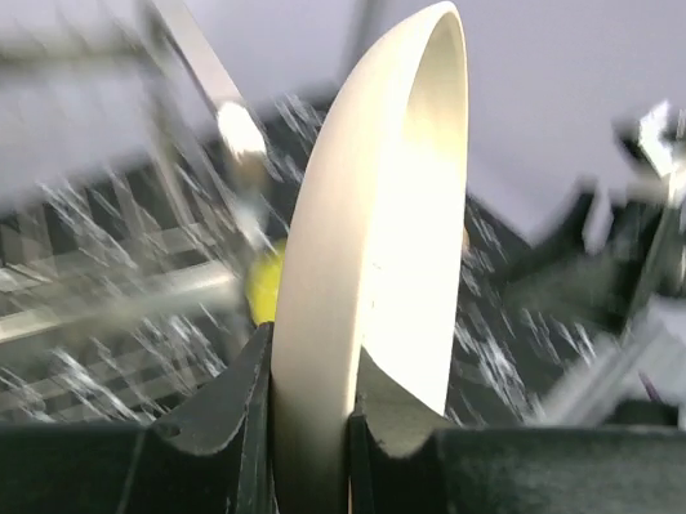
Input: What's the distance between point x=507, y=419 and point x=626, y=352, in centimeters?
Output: ~25.9 centimeters.
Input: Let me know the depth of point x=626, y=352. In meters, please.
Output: ~0.793 meters.
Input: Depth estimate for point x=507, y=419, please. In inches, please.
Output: ~26.5 inches.
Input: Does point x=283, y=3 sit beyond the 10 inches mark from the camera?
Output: Yes.
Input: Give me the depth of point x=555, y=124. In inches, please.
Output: ~32.0 inches.
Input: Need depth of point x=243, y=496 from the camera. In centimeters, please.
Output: ~6.6 centimeters.
